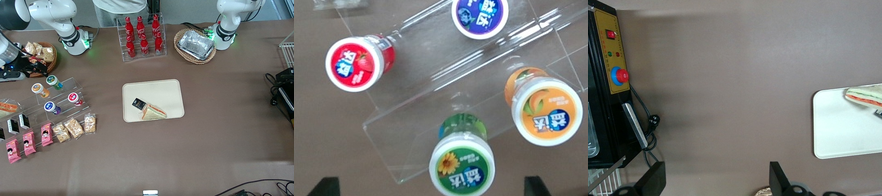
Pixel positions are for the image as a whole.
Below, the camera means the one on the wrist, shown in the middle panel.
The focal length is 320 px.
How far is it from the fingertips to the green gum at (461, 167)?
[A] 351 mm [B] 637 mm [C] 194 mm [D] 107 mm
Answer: D
